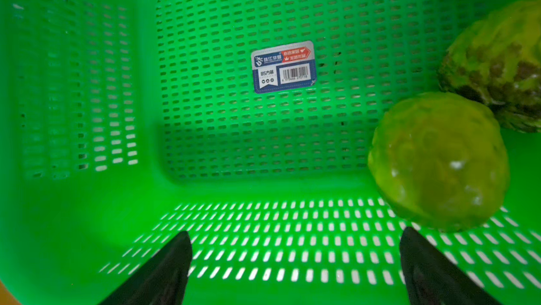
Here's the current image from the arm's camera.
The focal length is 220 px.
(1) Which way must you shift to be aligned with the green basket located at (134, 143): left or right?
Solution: left
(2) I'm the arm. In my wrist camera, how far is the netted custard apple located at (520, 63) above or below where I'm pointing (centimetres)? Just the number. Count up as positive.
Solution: +6.4
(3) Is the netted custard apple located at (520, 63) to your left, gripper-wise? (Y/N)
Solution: N.
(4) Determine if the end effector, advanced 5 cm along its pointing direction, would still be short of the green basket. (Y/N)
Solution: Y.
